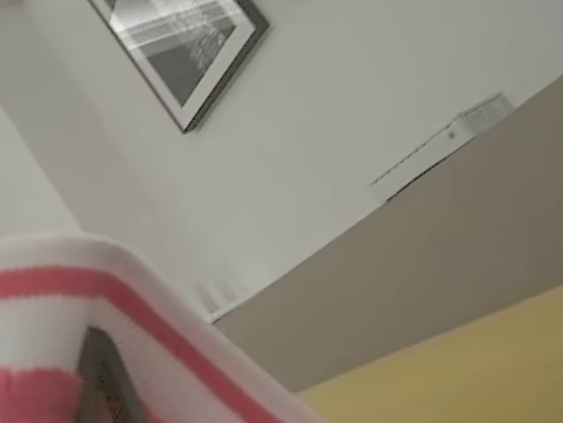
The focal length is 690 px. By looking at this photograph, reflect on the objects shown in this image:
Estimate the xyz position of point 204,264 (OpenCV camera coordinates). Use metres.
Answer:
(-0.225, 0.157, 2.117)

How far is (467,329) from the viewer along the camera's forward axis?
101.9cm

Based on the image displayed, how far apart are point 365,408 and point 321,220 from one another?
773mm

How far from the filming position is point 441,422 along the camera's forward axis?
0.906 metres

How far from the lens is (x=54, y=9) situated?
2.192 metres

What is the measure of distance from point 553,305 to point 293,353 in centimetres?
73.7

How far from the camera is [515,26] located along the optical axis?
1.317 m

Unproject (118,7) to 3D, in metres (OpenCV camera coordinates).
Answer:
(-0.439, -0.562, 1.922)

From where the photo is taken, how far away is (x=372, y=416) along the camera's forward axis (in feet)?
3.312

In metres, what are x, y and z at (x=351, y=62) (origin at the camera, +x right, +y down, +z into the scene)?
(0.128, -0.298, 1.553)

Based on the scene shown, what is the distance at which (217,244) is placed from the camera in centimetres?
207.3

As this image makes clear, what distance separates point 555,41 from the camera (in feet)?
4.232

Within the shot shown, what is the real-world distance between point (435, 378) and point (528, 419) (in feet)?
0.486

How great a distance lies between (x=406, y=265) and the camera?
1257 mm

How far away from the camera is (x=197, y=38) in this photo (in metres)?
1.770
